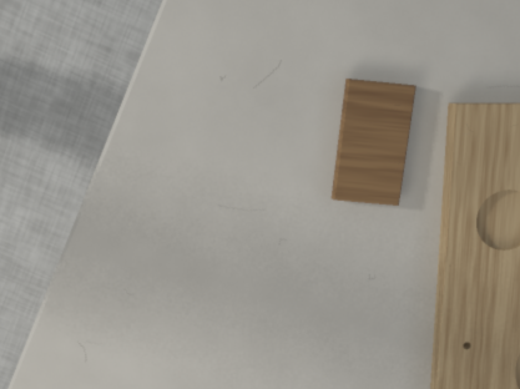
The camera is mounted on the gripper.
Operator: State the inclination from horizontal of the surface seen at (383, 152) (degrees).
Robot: 0
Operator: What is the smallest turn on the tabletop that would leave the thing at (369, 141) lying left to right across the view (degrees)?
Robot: 84
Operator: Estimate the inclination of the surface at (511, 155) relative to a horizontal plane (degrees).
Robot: 0
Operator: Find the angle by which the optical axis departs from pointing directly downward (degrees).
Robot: 9
